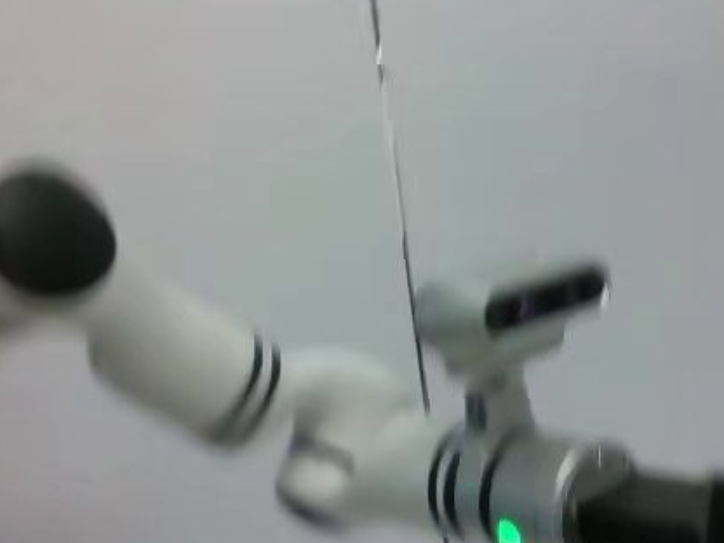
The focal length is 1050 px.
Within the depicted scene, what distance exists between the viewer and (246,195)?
0.848 m

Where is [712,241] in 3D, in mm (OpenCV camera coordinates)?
(297, -26, 874)

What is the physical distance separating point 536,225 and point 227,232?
25.2cm

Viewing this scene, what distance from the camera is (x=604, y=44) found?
2.878 ft

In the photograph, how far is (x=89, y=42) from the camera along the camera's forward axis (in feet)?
2.775

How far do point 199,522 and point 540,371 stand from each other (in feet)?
0.962

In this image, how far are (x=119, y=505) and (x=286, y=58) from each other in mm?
372

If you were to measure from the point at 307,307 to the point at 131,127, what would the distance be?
0.196 m

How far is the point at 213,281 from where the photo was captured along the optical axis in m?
0.842

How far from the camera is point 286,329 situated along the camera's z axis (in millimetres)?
844

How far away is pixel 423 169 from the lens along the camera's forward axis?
86.0 centimetres

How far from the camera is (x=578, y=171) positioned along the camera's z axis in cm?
86.9

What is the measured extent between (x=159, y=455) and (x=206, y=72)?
0.991 feet

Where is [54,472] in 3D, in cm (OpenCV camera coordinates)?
(-23.0, 15.1, 82.2)

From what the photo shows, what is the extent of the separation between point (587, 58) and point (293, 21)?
24.6 centimetres

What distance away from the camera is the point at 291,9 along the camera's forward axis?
0.859 meters

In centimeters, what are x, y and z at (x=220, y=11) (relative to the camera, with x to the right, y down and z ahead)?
(-11.2, -20.8, 85.5)

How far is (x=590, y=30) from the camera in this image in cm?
87.7
